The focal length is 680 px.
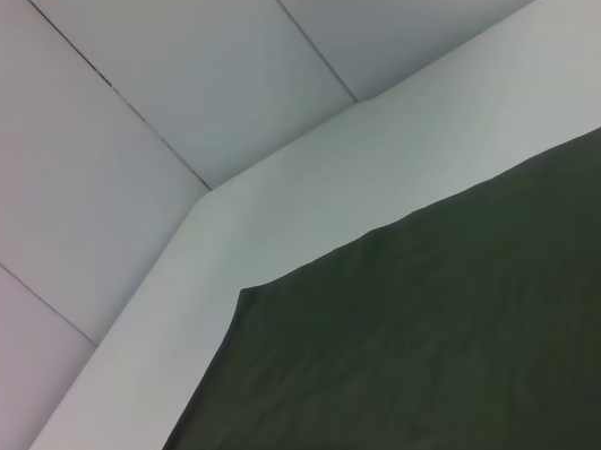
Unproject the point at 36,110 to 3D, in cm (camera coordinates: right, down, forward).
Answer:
(-39.9, -17.4, 106.0)

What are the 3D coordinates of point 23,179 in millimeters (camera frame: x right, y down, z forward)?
(-405, -67, 1024)

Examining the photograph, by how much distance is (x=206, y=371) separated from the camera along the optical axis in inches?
27.74

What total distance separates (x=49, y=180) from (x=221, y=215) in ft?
0.855

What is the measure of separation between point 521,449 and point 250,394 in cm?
29.4

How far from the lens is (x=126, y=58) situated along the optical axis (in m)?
1.098

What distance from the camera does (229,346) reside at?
0.708 meters

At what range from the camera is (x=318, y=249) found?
2.403 ft

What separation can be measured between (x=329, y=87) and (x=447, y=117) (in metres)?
0.285

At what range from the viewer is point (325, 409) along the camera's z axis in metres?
0.509

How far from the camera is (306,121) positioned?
41.85 inches

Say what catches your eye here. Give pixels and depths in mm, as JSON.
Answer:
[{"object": "shirt", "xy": [494, 323], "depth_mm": 449}]

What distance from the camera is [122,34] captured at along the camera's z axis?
106.6cm

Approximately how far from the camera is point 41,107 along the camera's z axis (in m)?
1.067

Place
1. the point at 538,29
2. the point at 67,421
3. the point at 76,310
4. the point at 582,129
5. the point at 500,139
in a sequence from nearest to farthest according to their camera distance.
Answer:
the point at 582,129
the point at 500,139
the point at 538,29
the point at 67,421
the point at 76,310

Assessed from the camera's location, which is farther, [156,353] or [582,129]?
[156,353]

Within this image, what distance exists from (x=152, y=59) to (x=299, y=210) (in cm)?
40.0

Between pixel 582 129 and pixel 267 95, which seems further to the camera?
pixel 267 95
